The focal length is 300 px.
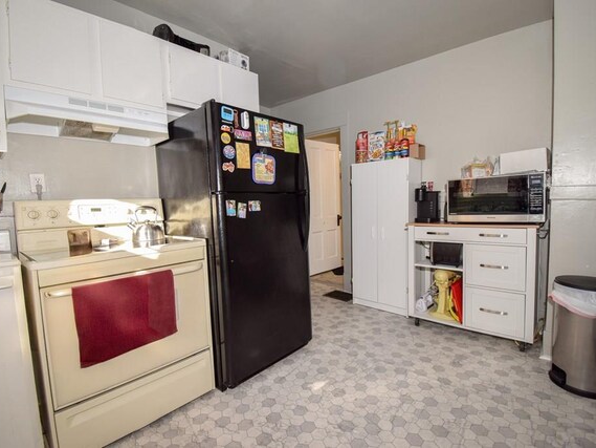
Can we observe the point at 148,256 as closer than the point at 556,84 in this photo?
Yes

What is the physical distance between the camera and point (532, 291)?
6.82ft

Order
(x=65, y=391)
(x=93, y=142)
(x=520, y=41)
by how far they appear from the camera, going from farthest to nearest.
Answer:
1. (x=520, y=41)
2. (x=93, y=142)
3. (x=65, y=391)

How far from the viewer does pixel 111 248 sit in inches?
70.2

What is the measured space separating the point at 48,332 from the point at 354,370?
1.72 metres

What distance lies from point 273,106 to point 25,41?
10.1ft

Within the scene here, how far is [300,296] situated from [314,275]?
2.42 m

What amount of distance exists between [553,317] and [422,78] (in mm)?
2379

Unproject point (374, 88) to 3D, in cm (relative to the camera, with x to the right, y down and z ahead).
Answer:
(86, -152, 332)

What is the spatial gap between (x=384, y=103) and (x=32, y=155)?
3.07 meters

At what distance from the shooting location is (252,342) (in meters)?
1.93

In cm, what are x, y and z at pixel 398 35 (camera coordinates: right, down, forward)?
(86, -161, 251)

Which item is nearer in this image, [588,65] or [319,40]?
[588,65]

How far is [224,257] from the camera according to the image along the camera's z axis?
176cm

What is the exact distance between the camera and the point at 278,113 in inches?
169

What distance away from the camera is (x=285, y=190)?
2.12m

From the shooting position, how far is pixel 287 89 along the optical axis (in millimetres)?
3679

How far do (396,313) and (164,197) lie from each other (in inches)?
92.9

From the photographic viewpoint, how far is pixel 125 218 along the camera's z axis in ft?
6.60

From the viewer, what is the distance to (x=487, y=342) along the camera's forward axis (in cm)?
233

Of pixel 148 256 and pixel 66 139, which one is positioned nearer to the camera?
pixel 148 256

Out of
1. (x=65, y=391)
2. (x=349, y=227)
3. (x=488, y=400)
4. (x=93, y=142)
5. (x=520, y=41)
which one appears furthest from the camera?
(x=349, y=227)

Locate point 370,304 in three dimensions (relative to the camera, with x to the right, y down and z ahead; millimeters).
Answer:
(776, 866, 3158)
